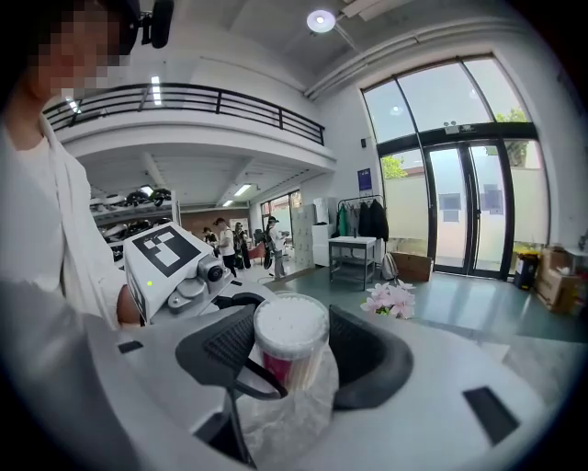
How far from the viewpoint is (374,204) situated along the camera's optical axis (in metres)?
2.287

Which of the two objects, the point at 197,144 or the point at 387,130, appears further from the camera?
the point at 387,130

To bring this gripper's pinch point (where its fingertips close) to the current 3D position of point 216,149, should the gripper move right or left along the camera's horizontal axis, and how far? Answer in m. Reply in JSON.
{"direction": "left", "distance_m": 1.121}

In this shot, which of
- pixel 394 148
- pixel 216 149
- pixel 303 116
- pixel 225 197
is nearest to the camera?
pixel 216 149

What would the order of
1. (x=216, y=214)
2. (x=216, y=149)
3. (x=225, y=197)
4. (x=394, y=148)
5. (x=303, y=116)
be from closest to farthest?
1. (x=216, y=149)
2. (x=394, y=148)
3. (x=303, y=116)
4. (x=225, y=197)
5. (x=216, y=214)

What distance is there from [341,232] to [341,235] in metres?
0.077

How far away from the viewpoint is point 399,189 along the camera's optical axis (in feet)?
7.495

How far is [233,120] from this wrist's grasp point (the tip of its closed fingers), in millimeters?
2521

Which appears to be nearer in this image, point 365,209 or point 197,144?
point 197,144

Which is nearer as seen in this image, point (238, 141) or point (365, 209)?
point (238, 141)

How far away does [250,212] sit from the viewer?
5532mm

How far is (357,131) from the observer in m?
2.401

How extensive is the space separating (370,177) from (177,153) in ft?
11.644

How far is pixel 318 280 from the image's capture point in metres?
2.494

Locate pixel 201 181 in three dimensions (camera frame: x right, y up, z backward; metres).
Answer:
(-2.477, 1.548, -3.199)

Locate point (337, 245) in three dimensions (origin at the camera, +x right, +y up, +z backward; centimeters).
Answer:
(70.6, -9.9, -215.6)

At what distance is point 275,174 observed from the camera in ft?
12.220

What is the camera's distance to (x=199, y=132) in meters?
1.402

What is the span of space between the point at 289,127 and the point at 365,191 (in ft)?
6.864

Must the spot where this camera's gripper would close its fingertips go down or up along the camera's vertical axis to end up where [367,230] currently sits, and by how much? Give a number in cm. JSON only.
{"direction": "up", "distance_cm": 21.0}

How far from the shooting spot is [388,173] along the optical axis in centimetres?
238.3

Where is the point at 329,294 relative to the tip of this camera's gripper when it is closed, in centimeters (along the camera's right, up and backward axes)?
(53.3, -76.4, -181.2)

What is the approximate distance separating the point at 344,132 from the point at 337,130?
8.44 inches

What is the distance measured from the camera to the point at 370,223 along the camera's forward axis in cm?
231.9

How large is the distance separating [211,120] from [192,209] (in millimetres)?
4260

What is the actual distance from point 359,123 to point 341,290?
3.370 meters

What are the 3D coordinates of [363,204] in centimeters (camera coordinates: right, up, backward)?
(135.5, 66.4, -248.4)
